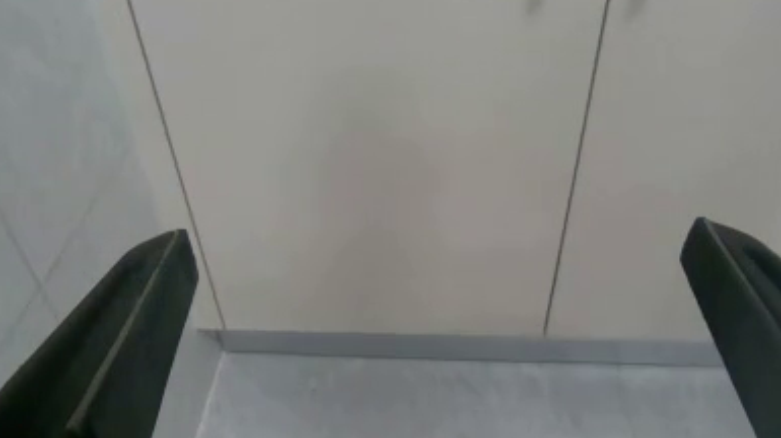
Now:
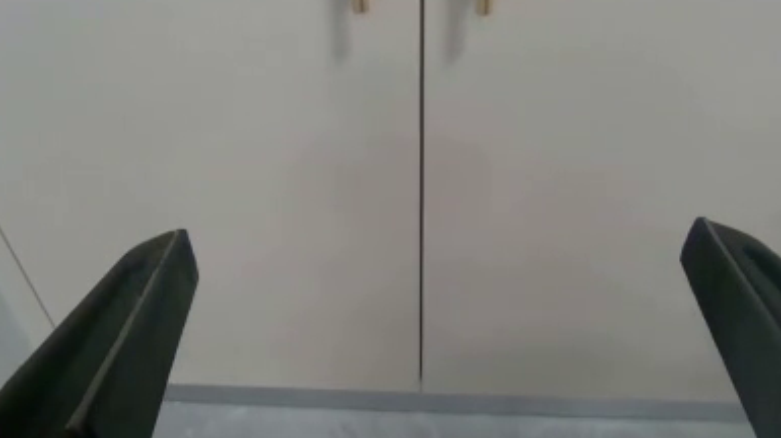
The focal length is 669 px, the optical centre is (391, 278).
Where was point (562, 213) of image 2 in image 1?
[709, 158]
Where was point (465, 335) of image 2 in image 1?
[597, 279]
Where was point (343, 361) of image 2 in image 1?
[477, 307]
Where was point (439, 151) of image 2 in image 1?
[608, 98]
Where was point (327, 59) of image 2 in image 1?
[524, 11]
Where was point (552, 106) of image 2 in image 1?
[718, 55]
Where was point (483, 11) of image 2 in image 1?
out of view
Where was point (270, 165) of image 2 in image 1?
[451, 111]
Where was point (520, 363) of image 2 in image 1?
[642, 308]
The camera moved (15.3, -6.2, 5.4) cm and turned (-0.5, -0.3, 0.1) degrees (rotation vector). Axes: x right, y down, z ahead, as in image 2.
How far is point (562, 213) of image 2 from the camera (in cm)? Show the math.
Match in image 1: (709, 158)
Lens distortion: small
Corrected for the turn = (709, 158) rotated by (0.5, 0.3, -0.1) degrees = (714, 151)
Shift in x = 714 − 562 = 152 px
Pixels from centre = 714 − 391 = 323 px
Depth = (focal length × move right − pixels from centre × move ahead) / shift = (669 × 15.3 − 323 × 5.4) / 152 = (10235.7 − 1744.2) / 152 = 8491.5 / 152 = 55.9 cm
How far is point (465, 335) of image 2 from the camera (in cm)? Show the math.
Match in image 1: (597, 279)
Lens distortion: small
Corrected for the turn = (597, 279) rotated by (0.5, 0.3, -0.1) degrees = (601, 273)
Shift in x = 601 − 465 = 136 px
Pixels from centre = 601 − 391 = 210 px
Depth = (focal length × move right − pixels from centre × move ahead) / shift = (669 × 15.3 − 210 × 5.4) / 136 = (10235.7 − 1134) / 136 = 9101.7 / 136 = 66.9 cm
